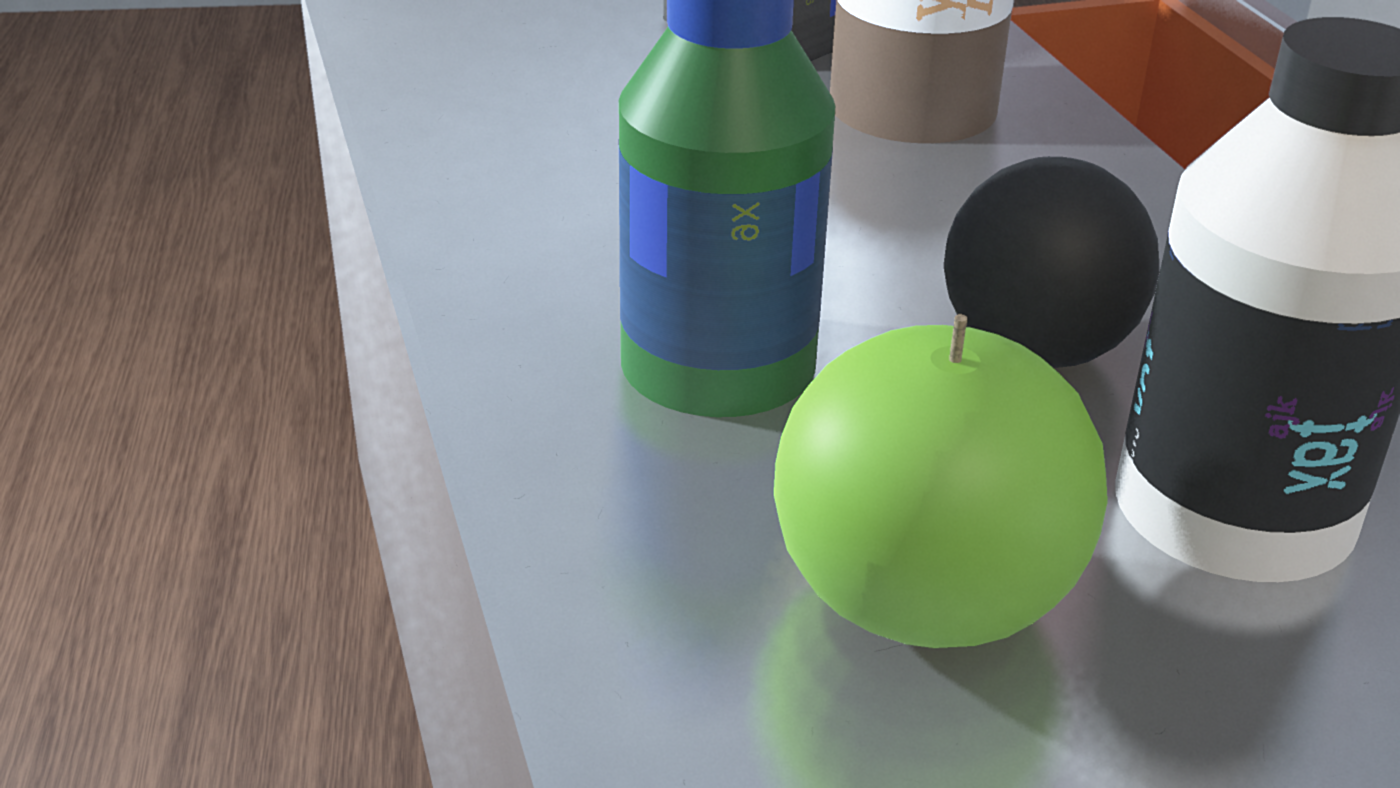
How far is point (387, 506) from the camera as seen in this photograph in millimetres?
645

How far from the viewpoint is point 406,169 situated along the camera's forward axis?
0.54 m

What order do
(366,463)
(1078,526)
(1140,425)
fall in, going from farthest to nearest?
(366,463), (1140,425), (1078,526)

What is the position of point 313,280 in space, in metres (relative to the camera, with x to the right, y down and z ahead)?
(-0.225, -0.066, 0.951)

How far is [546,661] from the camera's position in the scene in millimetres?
354

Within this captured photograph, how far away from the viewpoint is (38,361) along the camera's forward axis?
878 mm

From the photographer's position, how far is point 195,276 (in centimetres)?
95.2

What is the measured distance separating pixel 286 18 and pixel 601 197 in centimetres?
82.6

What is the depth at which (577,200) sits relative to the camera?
0.52 meters

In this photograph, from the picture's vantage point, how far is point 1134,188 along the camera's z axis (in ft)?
1.76

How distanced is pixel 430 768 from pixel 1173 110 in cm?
45.3

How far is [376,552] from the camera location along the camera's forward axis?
2.484 feet

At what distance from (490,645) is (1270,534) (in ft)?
0.58

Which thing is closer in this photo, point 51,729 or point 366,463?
point 51,729

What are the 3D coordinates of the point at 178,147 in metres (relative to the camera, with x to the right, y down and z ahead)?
(-0.346, -0.163, 1.084)

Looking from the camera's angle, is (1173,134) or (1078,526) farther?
(1173,134)

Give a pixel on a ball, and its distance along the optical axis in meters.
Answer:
(1053, 259), 0.413 meters

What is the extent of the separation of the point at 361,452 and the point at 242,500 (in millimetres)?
64
